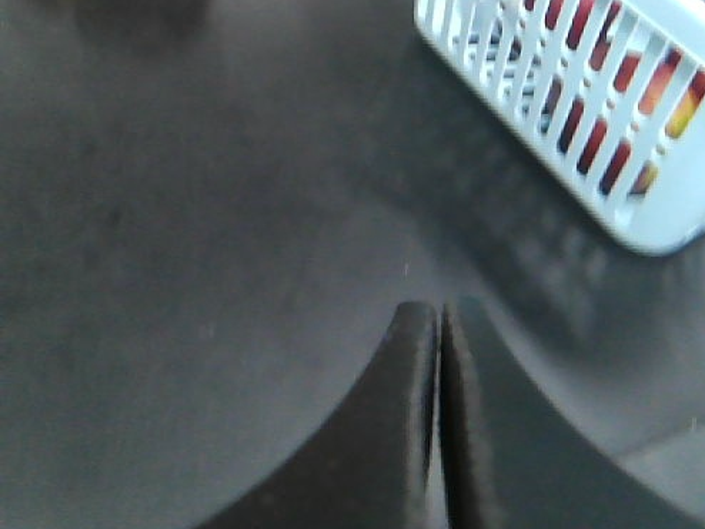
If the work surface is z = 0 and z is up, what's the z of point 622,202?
2.8 cm.
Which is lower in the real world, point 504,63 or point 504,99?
Point 504,99.
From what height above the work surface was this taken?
29.3 cm.
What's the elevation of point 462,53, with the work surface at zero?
3.0 cm.
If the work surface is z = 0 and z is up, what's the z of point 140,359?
0.0 cm.
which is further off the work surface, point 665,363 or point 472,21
Point 472,21.
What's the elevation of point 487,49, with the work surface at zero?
4.7 cm.
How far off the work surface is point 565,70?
7.4 cm.
